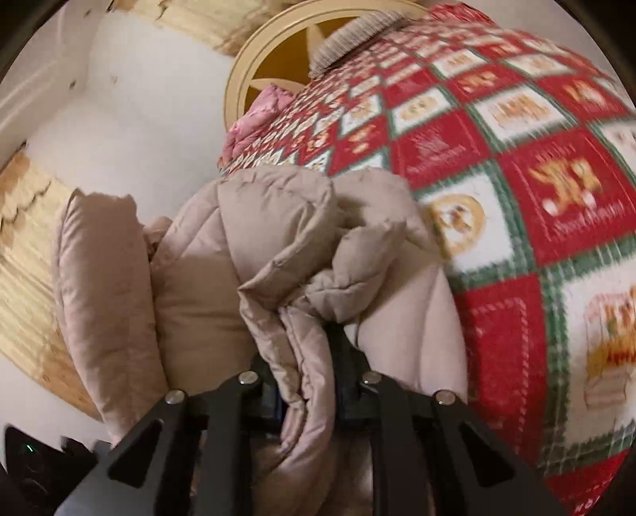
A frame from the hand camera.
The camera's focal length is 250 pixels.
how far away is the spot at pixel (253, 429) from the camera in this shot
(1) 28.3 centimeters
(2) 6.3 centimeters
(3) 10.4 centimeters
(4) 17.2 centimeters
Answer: 2
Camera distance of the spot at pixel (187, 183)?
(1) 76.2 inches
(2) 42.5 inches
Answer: 1
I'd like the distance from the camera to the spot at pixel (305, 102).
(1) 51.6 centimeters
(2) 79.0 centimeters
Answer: 2
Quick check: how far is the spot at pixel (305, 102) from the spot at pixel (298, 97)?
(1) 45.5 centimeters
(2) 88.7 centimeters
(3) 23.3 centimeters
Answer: 1
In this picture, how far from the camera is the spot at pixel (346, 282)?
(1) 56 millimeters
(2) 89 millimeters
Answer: 2
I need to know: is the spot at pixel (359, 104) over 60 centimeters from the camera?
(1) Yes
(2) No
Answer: 2
